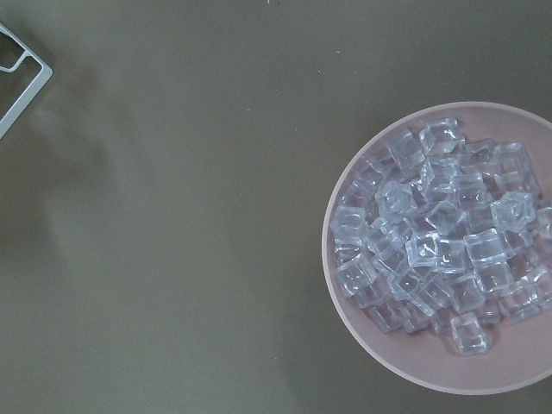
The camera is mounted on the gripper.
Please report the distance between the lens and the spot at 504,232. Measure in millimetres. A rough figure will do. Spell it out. three hundred four millimetres
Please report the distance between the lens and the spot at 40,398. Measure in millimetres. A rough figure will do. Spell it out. three hundred ninety-seven millimetres
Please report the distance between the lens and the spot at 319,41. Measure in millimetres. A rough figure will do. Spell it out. three hundred seventy-six millimetres
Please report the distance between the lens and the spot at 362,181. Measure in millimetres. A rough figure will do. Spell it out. three hundred seven millimetres
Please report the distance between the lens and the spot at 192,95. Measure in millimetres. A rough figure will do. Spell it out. three hundred eighty-six millimetres
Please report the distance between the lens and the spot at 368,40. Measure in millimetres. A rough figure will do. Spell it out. three hundred seventy-two millimetres
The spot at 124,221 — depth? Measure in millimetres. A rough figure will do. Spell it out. three hundred ninety-one millimetres
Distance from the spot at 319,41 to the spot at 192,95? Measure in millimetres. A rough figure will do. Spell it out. one hundred thirty millimetres
